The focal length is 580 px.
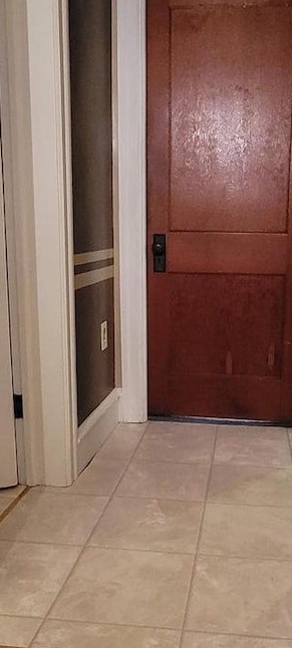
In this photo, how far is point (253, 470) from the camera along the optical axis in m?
2.21

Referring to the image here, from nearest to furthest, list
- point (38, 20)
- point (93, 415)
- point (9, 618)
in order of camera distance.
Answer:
1. point (9, 618)
2. point (38, 20)
3. point (93, 415)

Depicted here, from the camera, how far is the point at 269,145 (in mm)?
2542

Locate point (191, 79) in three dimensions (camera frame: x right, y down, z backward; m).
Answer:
(0.21, -1.06, -2.56)

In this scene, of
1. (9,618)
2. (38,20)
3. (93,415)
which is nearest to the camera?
(9,618)

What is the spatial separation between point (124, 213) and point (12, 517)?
1.38 m

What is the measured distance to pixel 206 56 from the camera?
8.32ft

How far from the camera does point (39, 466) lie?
6.96ft

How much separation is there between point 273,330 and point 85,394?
0.94 meters

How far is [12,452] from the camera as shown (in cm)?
211

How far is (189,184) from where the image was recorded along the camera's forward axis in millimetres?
2624

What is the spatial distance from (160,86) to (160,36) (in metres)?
0.20

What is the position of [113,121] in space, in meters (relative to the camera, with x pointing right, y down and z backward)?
(-0.13, -0.88, -2.60)

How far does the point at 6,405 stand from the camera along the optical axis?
207 cm

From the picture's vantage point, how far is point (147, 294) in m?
2.73

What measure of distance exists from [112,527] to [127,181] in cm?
150

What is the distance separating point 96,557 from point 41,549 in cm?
17

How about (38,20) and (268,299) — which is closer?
(38,20)

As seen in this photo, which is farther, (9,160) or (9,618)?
(9,160)

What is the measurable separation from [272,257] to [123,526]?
140cm

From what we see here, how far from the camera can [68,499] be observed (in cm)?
201

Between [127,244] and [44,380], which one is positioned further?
[127,244]

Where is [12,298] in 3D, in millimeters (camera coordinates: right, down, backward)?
(-448, -81, -2039)
